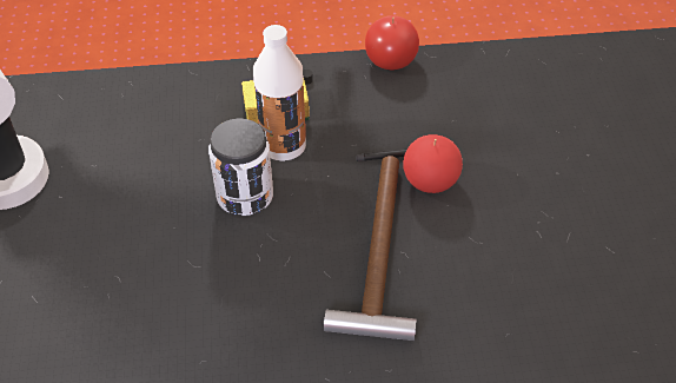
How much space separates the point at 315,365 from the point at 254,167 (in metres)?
0.265

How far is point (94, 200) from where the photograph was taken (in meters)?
1.270

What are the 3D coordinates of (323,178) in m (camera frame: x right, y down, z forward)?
(-0.021, -0.018, 1.294)

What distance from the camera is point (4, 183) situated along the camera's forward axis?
1245mm

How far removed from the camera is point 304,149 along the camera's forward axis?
4.364 ft

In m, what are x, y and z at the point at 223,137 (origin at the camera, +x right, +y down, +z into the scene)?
(-0.147, -0.070, 1.186)

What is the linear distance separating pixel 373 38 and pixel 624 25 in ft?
4.436

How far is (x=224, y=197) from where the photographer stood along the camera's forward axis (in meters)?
1.226

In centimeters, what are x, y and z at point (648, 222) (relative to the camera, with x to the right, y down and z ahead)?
(41.6, 4.1, 123.9)

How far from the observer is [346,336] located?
112.4 centimetres

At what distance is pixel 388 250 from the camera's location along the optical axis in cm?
118.7

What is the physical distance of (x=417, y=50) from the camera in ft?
4.643

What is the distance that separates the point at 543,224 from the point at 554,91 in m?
0.265

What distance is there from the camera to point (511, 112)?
1378 millimetres

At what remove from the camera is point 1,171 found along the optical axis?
4.059ft
